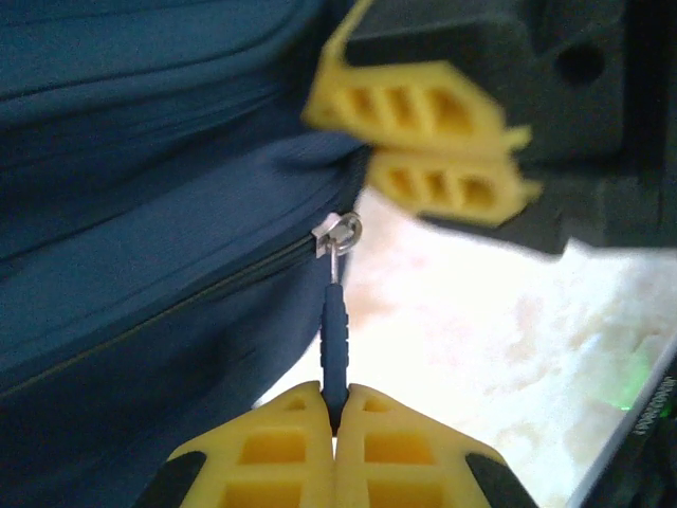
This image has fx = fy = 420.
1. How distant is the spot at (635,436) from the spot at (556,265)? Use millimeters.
104 millimeters
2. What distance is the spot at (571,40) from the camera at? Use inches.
2.1 inches
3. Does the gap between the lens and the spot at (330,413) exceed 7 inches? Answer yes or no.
no
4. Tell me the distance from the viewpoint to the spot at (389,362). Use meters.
0.191 meters
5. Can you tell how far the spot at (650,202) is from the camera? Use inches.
2.4 inches
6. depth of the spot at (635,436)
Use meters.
0.227 meters
